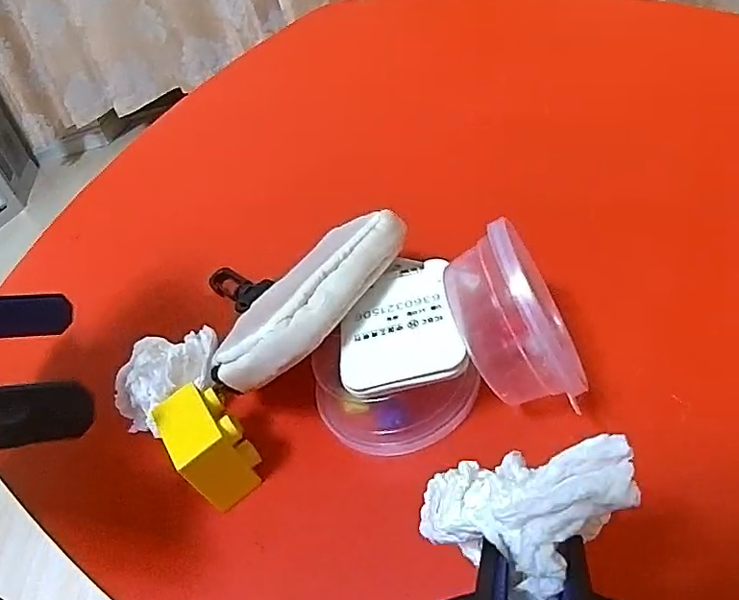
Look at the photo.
Question: What's the camera depth reading for the surface at <498, 102>?
[1] 6.0cm
[2] 10.6cm
[3] 33.4cm
[4] 18.8cm
Answer: 3

Question: please estimate depth for the surface at <258, 435>
[1] 36.6cm
[2] 21.7cm
Answer: 2

Question: Let me know whether the surface at <358, 234> is farther from the camera than 40cm.
[1] No
[2] Yes
Answer: 1

Question: From the camera, how far is the surface at <581, 9>?
[1] 42.1cm
[2] 21.5cm
Answer: 1

Question: So how far away from us is the surface at <378, 81> in this picture?
[1] 83.0cm
[2] 359.3cm
[3] 172.7cm
[4] 39.9cm
Answer: 4

Question: I want to know how far the surface at <407, 212> is from the camera.
[1] 49.8cm
[2] 15.8cm
[3] 88.4cm
[4] 28.1cm
Answer: 4

Question: From the viewpoint of this shot, is the surface at <104, 522> under 10cm away?
[1] Yes
[2] No
Answer: 2

